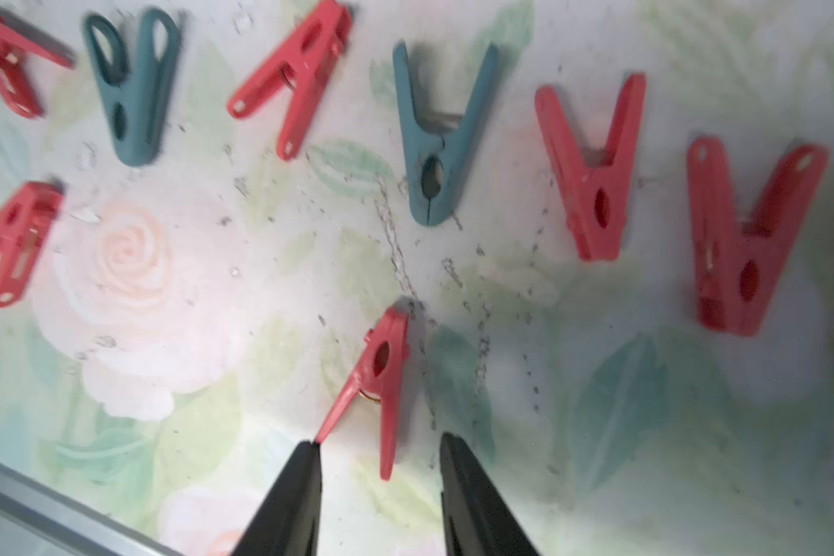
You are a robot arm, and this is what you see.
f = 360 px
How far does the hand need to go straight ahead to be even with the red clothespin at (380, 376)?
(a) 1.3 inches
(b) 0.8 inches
a
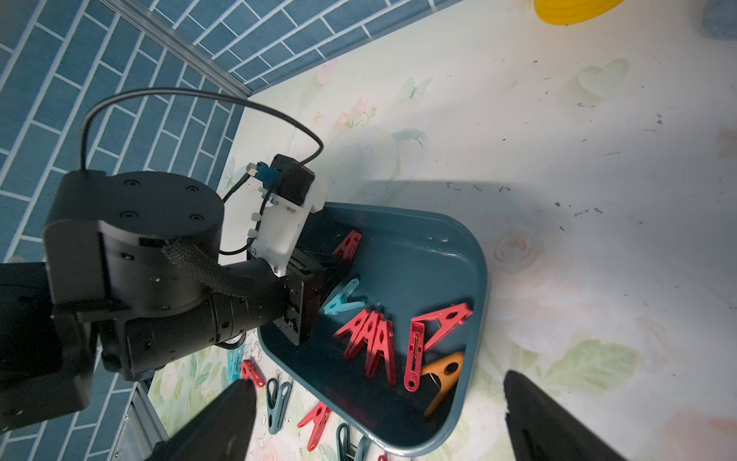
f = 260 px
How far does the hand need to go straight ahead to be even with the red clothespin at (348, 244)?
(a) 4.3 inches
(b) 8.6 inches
b
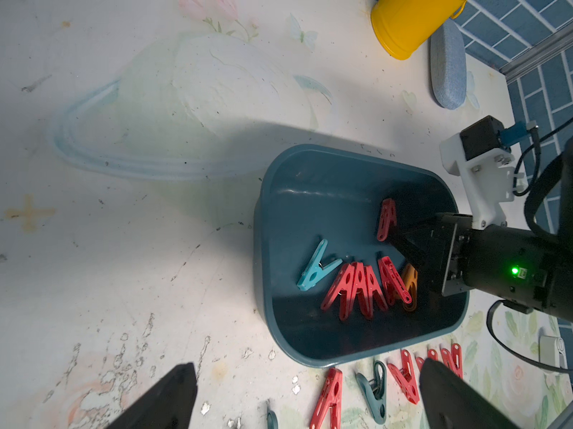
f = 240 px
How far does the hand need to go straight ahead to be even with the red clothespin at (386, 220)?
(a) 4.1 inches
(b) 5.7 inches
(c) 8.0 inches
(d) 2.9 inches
c
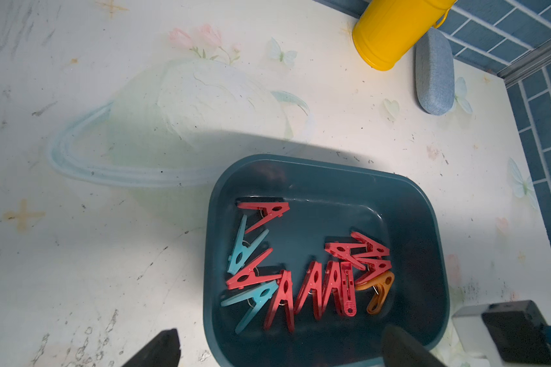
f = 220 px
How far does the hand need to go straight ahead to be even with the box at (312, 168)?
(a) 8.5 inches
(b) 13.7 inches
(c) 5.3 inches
c
